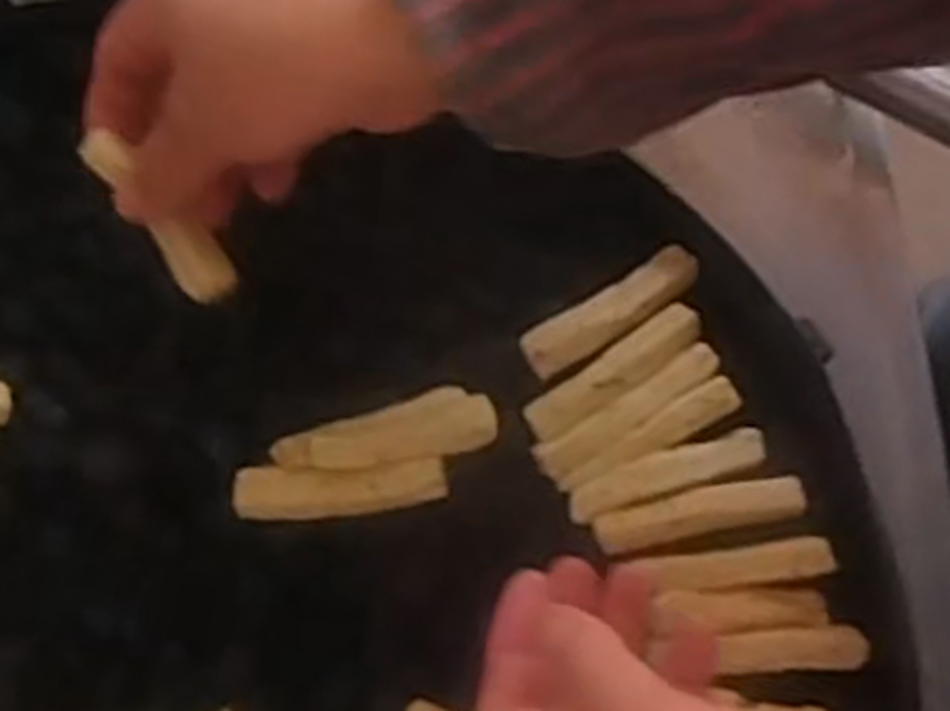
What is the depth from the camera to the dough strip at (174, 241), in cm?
46.9
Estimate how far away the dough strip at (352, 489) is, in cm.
49.8
